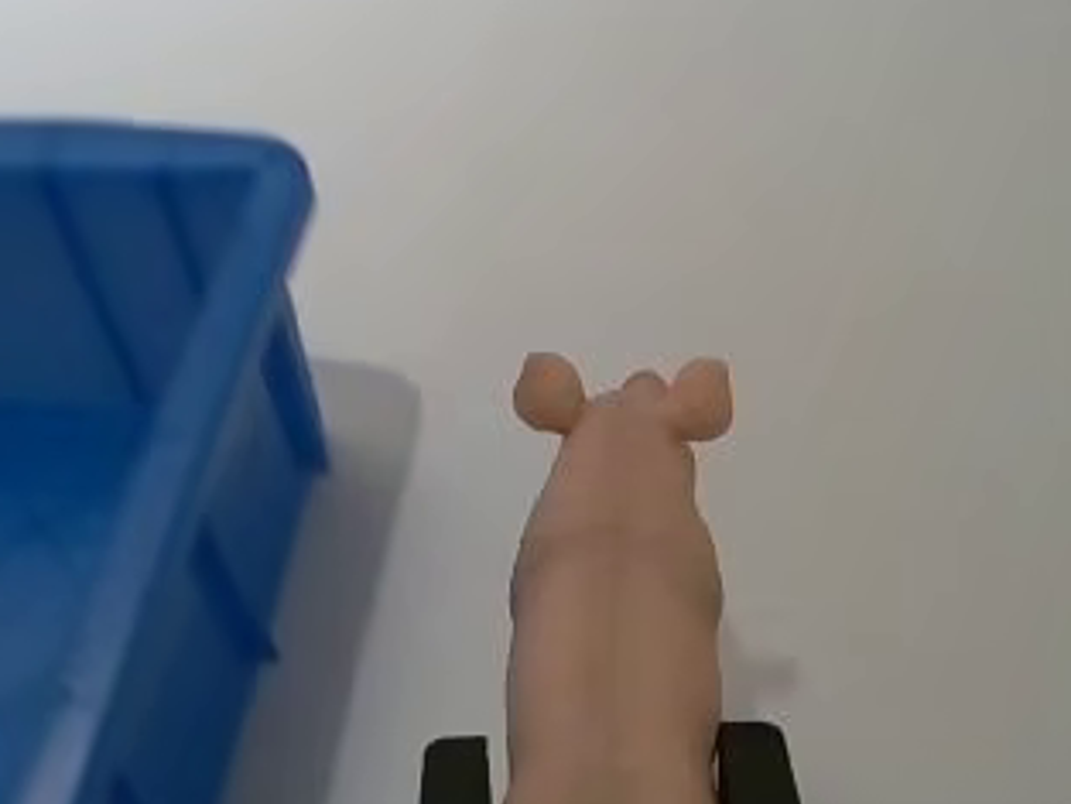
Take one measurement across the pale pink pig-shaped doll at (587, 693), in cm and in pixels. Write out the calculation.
True size ≈ 2.6 cm
Edge pixels: (506, 693), (718, 695)
Size in pixels = √((718 − 506)² + (695 − 693)²) = 212 px
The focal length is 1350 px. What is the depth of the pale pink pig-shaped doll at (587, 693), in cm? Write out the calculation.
Depth = focal length × true size ÷ size in pixels = 1350 × 2.6 ÷ 212 = 16.6 cm
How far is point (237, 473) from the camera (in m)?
0.244
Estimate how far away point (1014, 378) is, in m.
0.308
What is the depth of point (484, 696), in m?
0.260
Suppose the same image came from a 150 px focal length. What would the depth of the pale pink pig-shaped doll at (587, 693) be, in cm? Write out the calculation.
Depth = focal length × true size ÷ size in pixels = 150 × 2.6 ÷ 212 = 1.8 cm
